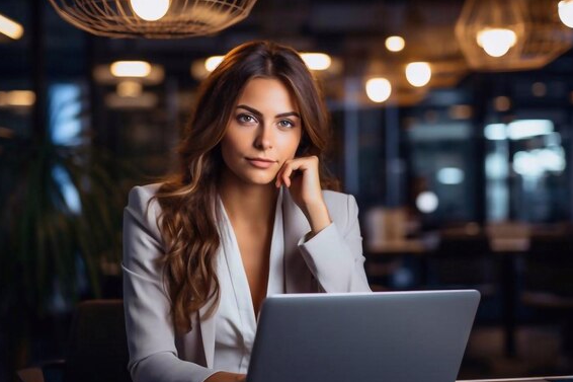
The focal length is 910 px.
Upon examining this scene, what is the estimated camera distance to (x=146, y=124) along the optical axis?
8951mm

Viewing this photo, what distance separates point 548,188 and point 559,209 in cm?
26

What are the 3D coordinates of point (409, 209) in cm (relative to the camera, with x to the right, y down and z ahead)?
(140, 21, 1035)

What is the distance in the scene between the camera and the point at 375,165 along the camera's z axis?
10.6 m

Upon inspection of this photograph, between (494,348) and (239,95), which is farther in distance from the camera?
(494,348)

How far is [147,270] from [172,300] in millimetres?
100

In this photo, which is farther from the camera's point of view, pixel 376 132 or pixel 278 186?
pixel 376 132

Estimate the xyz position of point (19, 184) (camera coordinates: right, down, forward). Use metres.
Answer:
(-1.30, -0.03, 4.41)

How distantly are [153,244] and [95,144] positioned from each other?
2.74 metres

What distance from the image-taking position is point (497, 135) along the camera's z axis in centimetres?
1049

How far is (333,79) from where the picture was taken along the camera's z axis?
403 inches

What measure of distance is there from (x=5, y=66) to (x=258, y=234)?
4.90 metres

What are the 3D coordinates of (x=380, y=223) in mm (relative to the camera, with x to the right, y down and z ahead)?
(849, 294, 8226)

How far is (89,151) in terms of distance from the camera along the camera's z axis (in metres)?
4.63

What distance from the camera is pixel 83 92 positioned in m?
7.94

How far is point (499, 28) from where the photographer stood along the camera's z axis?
21.9ft

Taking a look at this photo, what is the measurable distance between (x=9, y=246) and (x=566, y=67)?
7758 millimetres

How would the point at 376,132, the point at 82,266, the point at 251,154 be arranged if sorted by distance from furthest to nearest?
the point at 376,132
the point at 82,266
the point at 251,154

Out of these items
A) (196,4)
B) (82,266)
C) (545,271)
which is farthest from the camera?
(545,271)

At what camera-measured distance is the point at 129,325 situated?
7.30 ft

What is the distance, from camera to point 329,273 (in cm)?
227

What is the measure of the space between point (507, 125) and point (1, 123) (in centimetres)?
607

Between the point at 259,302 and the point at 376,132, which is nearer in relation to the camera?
the point at 259,302
